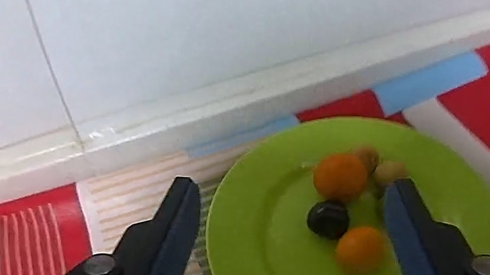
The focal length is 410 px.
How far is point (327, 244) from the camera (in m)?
0.286
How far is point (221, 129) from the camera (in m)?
0.355
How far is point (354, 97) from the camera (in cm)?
40.5
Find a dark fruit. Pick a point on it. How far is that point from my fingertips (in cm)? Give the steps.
Where the fingertips would meet: at (291, 189), depth ≈ 13.1 cm
Dark fruit: at (329, 218), depth ≈ 27.8 cm
Ahead = object depth - fingertip depth = 27.8 - 13.1 = 14.7 cm
Right of the fingertips ≈ 2.6 cm
Down from the fingertips ≈ 6.1 cm
Total distance = √(ahead² + right² + down²) = √(14.7² + 2.6² + 6.1²) = 16.1 cm
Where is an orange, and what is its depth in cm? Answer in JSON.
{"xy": [362, 248], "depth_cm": 25.6}
